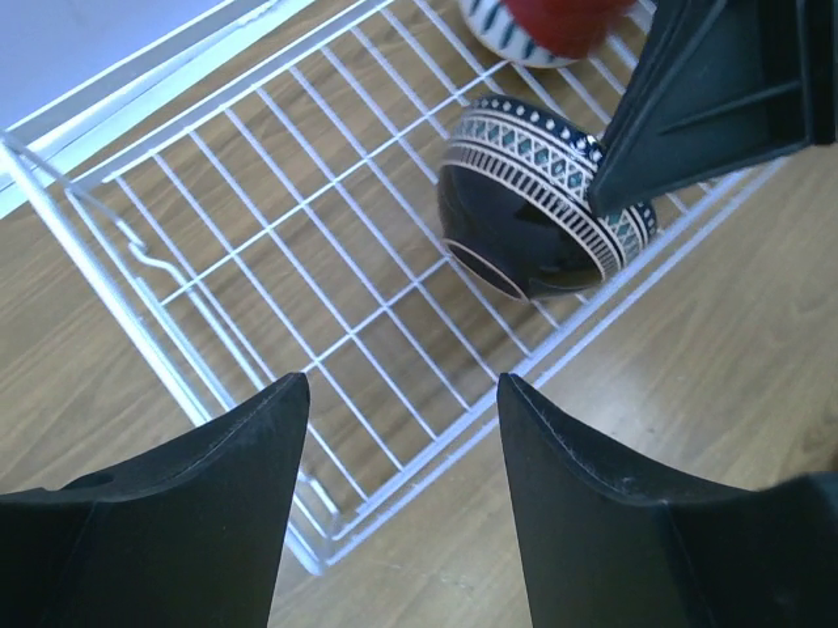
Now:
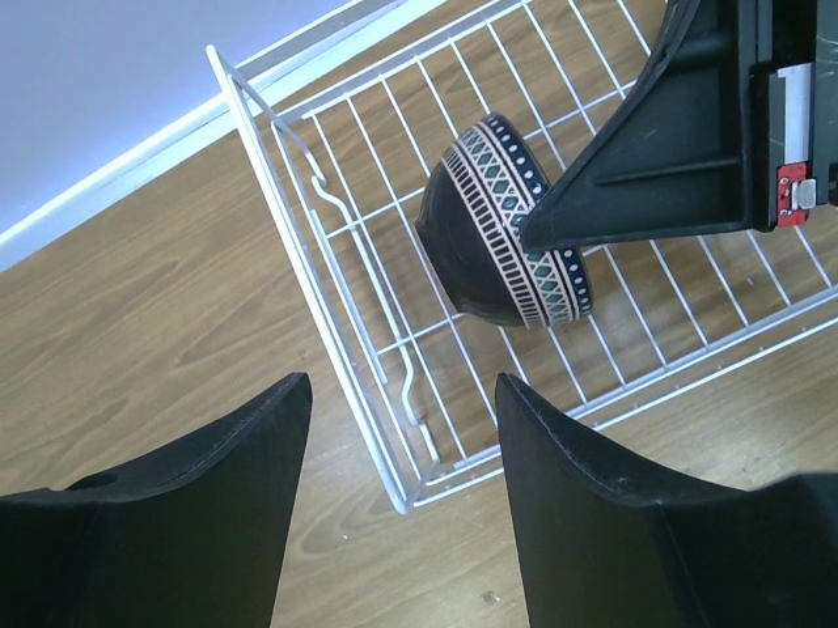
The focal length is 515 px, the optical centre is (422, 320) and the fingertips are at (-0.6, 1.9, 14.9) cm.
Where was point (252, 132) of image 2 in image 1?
[48, 204]
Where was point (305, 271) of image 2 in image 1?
[148, 343]
